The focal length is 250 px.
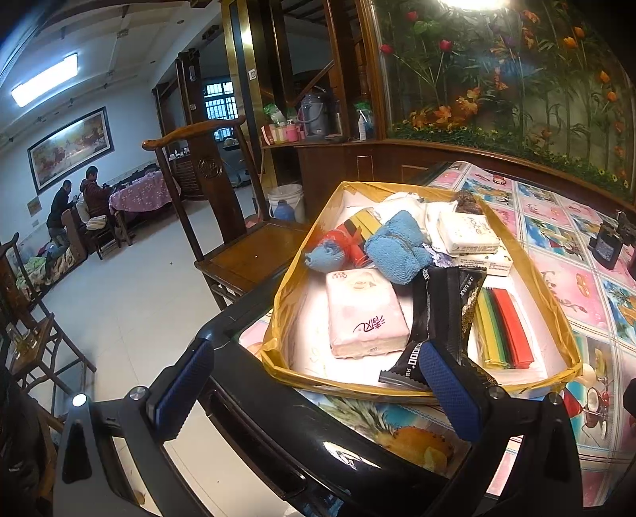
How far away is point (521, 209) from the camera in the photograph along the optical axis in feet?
1.19

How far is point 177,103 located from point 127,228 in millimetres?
2384

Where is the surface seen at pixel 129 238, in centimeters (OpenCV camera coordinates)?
(-261.0, -40.5, 264.9)

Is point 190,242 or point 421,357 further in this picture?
point 190,242

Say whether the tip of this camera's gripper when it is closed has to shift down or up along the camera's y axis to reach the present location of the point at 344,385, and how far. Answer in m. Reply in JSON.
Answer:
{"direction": "down", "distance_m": 0.025}

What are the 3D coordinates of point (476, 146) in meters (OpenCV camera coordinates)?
(0.915, -0.697, 1.057)

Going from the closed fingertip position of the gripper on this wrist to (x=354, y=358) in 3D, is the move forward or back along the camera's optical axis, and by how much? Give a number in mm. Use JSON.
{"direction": "forward", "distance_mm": 37}

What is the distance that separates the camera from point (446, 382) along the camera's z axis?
0.263 ft

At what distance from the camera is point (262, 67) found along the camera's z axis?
1.56 meters

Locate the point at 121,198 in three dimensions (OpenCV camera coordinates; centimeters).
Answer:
(-252.7, -89.3, 230.4)

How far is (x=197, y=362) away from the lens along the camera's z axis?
0.09 metres

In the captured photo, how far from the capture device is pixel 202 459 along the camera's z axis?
0.65m

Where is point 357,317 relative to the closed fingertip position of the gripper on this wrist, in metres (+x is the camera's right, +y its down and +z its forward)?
(0.029, 0.001, 0.039)

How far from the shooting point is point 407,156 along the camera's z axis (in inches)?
52.33

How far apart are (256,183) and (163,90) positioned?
174.81 inches

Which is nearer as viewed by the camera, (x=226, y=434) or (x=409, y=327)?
(x=226, y=434)

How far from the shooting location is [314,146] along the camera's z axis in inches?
60.66

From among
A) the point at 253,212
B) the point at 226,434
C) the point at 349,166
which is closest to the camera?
the point at 226,434

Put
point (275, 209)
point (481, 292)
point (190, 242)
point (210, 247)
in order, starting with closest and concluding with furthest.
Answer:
point (481, 292), point (190, 242), point (275, 209), point (210, 247)

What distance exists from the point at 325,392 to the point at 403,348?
0.214ft

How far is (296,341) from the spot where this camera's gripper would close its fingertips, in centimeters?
6.4

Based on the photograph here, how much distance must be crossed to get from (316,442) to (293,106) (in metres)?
2.34

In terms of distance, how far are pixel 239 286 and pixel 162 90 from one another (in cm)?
488.4

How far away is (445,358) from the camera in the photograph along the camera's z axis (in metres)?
0.09

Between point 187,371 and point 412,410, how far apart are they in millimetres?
139

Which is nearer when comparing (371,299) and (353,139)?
(371,299)

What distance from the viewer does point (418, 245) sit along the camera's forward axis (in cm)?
20.0
